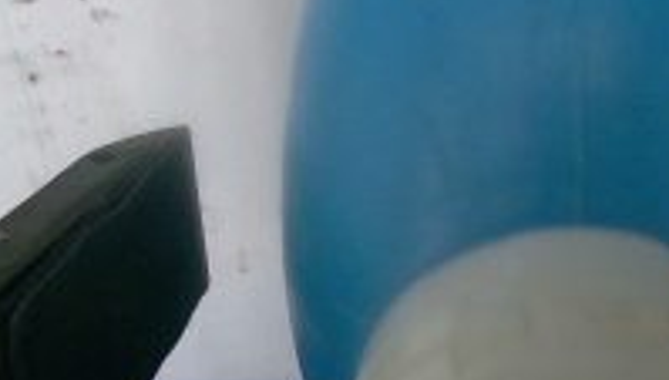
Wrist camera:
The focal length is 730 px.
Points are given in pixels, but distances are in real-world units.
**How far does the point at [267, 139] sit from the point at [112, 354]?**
22.2 cm

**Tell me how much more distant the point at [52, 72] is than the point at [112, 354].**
22.8 cm

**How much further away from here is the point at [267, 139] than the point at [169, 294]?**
20.8 cm

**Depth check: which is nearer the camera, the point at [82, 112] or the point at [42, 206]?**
The point at [42, 206]

